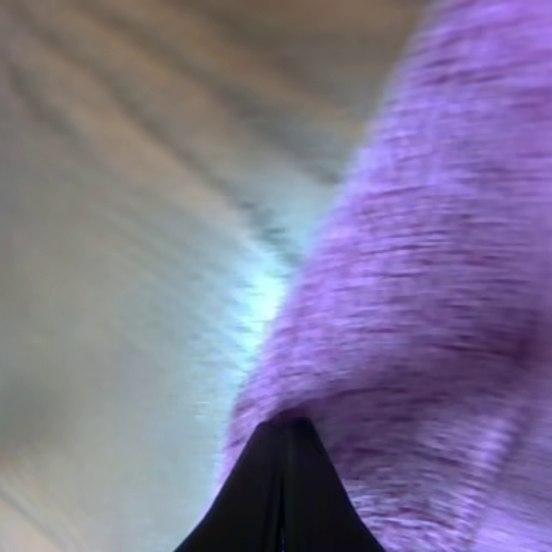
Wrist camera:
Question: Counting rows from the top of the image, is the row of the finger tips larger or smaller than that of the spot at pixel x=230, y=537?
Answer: Smaller.

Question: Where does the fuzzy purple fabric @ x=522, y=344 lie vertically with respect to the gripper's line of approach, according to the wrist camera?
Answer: Up: 0.026 metres.

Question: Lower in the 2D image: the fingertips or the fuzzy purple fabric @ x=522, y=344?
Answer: The fingertips.

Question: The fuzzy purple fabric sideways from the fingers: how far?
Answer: Right: 0.040 metres.

